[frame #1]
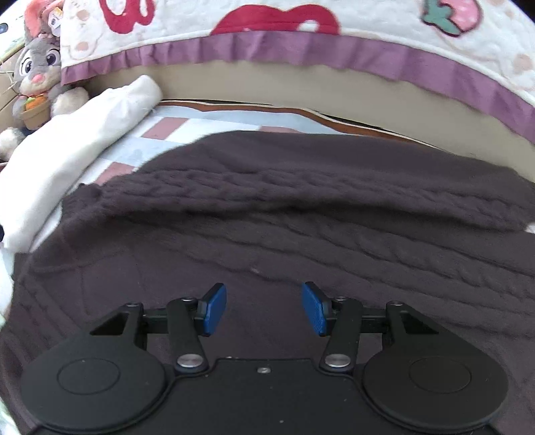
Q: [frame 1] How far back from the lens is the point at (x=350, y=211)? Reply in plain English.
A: Around 20 centimeters.
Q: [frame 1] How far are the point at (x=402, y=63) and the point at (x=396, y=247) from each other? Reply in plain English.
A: 20 centimeters
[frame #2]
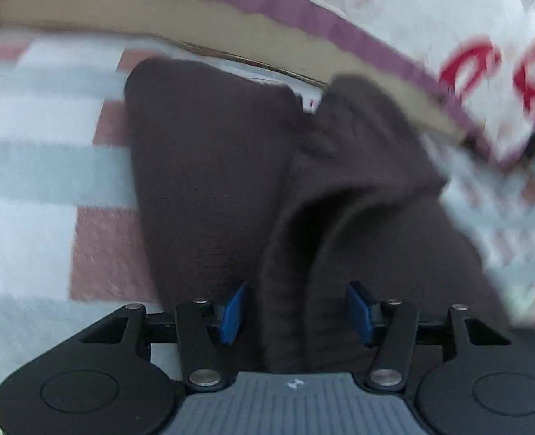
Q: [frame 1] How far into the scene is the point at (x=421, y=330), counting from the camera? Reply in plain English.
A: That's 7 centimeters.
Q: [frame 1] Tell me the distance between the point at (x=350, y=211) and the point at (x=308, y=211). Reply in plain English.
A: It's about 4 centimeters.
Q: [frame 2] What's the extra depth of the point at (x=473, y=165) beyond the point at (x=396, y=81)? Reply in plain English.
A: The point at (x=473, y=165) is farther by 15 centimeters.
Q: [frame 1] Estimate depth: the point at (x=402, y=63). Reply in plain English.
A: Maybe 19 centimeters.
